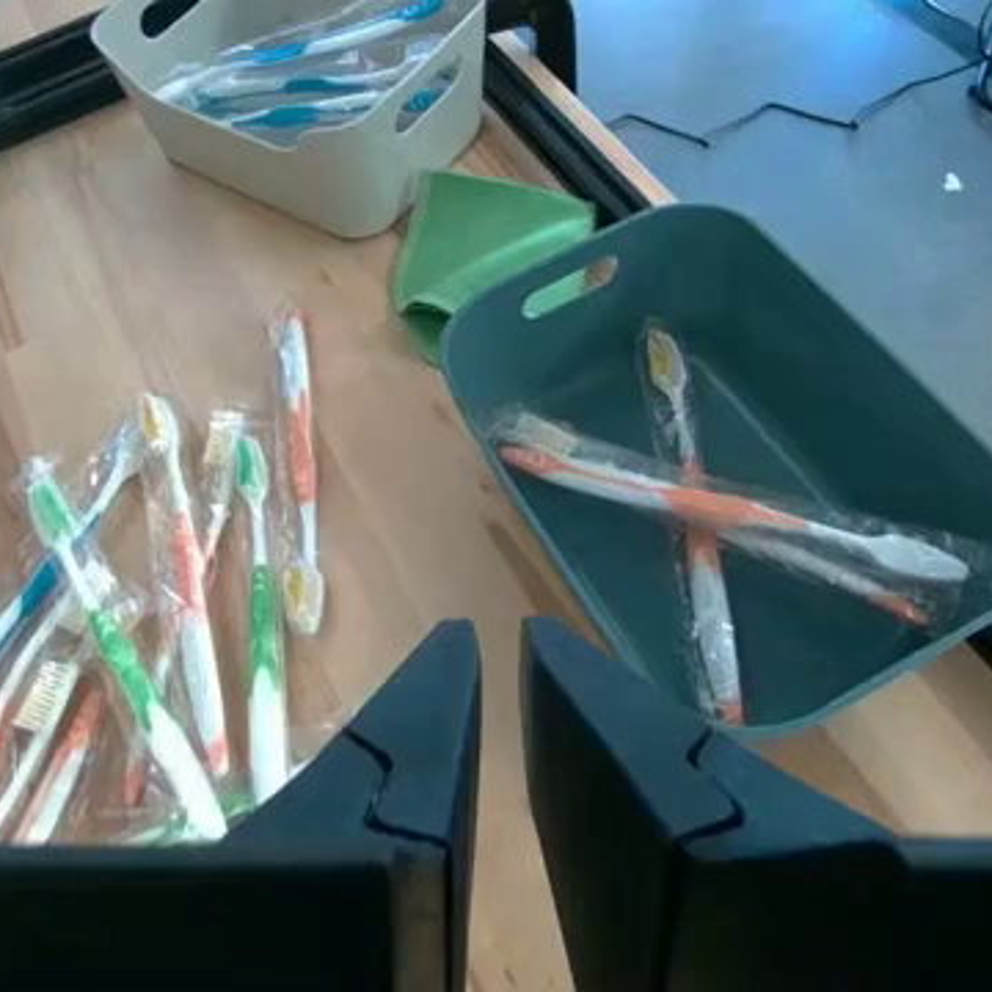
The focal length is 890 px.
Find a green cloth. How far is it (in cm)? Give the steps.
Pixel: (491, 224)
Edges: (392, 300), (530, 186)
Apparent span = √((530 - 392)² + (300 - 186)²) = 179 px
True span ≈ 9.7 cm
Depth = focal length × true span / apparent span = 890 × 9.7 / 179 = 48.2 cm
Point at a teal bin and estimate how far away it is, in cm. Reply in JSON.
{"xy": [828, 428], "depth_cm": 36.4}
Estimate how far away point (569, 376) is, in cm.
41.3
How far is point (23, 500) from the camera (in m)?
0.44
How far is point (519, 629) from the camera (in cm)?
37.2
